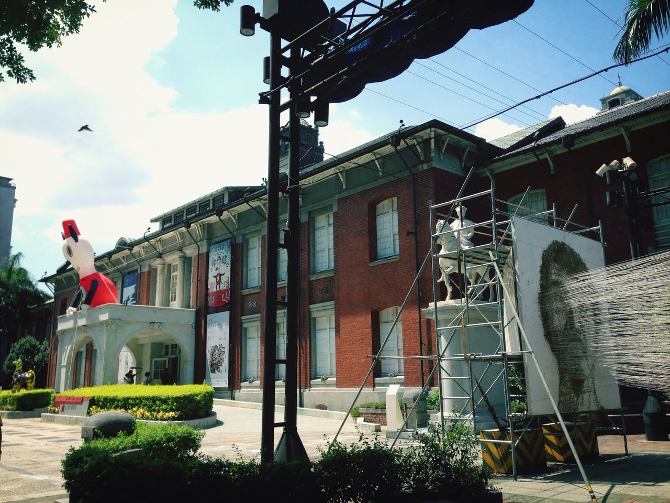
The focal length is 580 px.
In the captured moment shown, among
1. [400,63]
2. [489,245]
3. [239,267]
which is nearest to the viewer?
[400,63]

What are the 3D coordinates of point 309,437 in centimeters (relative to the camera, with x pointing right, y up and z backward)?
(-76, -549, -1700)

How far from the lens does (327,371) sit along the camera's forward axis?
25547 mm

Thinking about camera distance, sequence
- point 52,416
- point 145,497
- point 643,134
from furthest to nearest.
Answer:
point 52,416 > point 643,134 > point 145,497

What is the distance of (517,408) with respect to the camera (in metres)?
16.7

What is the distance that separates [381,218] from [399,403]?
9.22 m

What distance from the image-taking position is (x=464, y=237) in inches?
545

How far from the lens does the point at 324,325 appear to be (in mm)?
26125

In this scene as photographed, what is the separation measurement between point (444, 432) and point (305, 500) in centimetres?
432

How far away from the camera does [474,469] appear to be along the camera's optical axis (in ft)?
24.8

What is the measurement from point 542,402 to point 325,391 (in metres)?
14.9

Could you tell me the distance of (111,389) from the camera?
24.2m

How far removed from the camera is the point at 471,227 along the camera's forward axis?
12141 millimetres

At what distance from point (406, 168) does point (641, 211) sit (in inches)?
335

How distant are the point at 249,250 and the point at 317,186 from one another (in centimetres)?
643

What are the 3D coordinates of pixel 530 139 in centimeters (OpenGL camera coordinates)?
(796, 455, -2348)

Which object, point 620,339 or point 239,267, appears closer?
point 620,339

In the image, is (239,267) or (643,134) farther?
(239,267)

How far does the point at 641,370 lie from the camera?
10109 mm

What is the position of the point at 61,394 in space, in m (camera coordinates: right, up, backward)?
(-12.38, -6.45, -26.09)

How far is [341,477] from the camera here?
7.00 metres

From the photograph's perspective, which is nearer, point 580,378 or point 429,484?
point 429,484

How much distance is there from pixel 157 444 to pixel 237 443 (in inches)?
232
